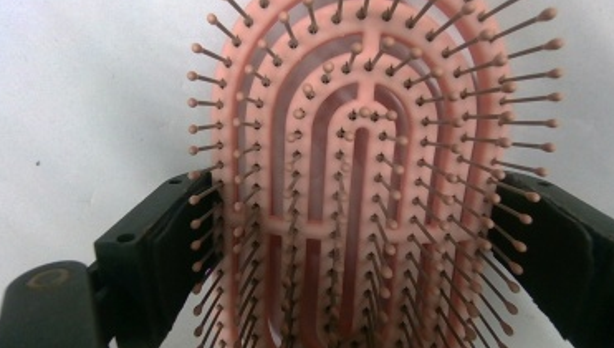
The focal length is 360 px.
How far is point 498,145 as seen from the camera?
70 millimetres

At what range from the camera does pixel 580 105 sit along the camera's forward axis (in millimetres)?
91

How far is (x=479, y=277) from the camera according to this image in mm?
81

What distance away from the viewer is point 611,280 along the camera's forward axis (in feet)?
0.187

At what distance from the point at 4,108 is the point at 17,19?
0.023m

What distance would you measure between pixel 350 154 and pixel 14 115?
0.089m

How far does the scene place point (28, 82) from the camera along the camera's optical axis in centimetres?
9.5

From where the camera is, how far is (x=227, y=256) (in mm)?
79

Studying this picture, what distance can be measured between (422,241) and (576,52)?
64mm

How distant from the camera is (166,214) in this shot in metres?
0.067

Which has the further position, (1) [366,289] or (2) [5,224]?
(2) [5,224]

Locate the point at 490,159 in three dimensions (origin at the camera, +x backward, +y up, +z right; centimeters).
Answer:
(-7.3, 0.3, 3.8)

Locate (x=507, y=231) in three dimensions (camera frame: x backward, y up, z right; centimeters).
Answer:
(-7.7, -1.3, 4.4)

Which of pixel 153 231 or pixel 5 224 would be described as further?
pixel 5 224

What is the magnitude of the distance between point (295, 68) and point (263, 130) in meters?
0.014

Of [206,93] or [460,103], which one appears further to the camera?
[206,93]

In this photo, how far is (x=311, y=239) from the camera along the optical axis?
7.9cm

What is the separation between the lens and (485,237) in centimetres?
7.9

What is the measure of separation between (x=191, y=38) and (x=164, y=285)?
60mm

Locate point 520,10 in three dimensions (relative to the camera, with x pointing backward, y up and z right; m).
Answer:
(-0.087, 0.040, 0.053)

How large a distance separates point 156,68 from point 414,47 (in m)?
0.064
